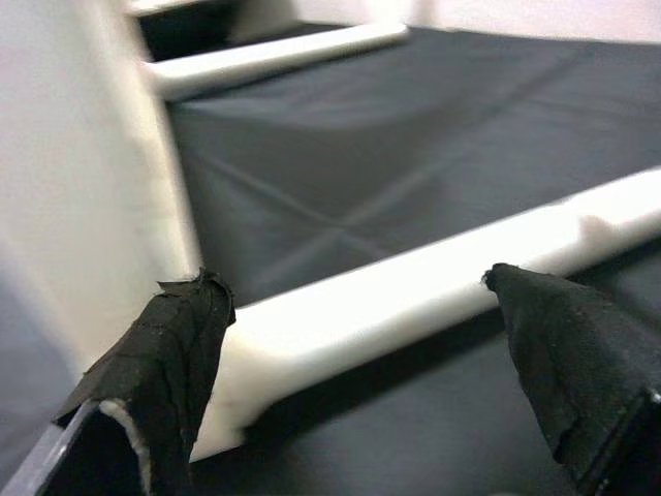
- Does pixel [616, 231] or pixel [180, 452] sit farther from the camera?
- Pixel [616, 231].
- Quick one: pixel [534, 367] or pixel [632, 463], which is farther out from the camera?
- Pixel [534, 367].
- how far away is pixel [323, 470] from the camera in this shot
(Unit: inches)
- About 5.7 inches.
